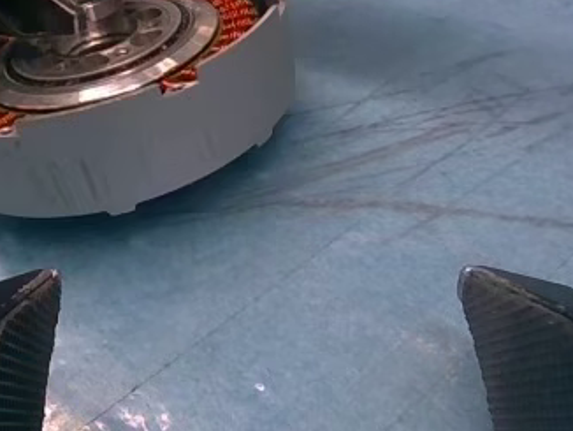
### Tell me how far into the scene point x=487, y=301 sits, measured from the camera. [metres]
0.102 m.

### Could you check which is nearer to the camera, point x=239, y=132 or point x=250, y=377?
Point x=250, y=377.

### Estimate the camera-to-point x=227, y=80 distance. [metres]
0.140 m.

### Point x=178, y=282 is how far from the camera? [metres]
0.141 m.

